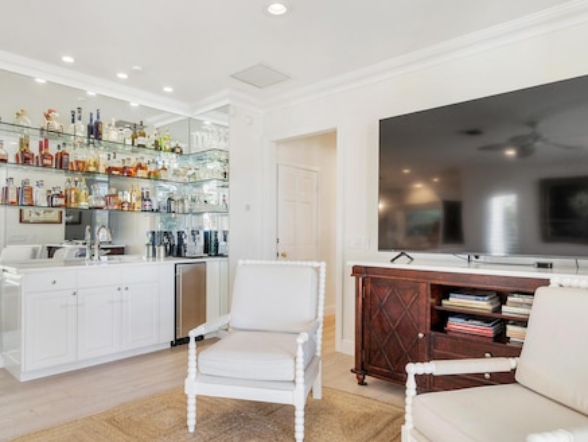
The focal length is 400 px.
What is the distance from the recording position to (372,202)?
146 inches

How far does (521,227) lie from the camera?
8.45ft

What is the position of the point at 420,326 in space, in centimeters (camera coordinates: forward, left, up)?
(272, -85, -72)

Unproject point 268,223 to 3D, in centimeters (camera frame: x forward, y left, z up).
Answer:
(471, 30, -3)

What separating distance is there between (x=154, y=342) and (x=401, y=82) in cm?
332

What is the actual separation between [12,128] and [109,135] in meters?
0.82

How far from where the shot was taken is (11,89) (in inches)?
138

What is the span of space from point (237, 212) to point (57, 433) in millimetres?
2681

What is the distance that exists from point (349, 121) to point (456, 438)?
302cm

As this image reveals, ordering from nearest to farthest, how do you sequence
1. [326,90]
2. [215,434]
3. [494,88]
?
[215,434] < [494,88] < [326,90]

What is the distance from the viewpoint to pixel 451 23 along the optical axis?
9.48 ft

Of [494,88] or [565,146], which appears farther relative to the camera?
[494,88]

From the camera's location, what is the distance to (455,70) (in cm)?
323

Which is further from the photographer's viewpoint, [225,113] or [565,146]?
[225,113]

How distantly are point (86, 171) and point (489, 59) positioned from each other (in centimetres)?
369

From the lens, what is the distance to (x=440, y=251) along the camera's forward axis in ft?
9.58

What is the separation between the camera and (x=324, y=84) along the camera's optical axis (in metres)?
3.99

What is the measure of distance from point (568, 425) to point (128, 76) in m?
4.10

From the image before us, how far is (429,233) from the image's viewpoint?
2.99m

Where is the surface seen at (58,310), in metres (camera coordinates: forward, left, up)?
(3.25, 1.90, -0.73)

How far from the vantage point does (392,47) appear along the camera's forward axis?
3269 mm

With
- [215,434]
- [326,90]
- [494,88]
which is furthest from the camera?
[326,90]
